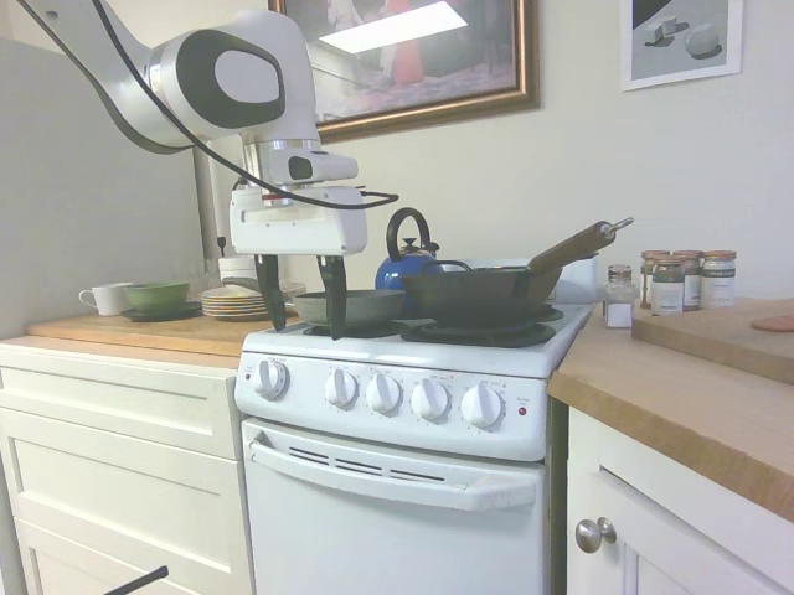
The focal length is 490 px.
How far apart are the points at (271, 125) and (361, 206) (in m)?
0.12
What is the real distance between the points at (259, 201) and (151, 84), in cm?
16.3
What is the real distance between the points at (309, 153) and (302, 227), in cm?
8.0
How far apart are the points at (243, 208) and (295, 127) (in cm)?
13.3
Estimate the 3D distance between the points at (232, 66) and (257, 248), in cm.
21.7
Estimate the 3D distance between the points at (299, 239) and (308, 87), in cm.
16.4
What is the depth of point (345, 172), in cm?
52.2
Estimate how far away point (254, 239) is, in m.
0.60
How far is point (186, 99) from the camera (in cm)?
43.9
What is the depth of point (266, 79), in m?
0.47
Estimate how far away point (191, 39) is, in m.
0.43
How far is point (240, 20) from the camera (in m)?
0.49
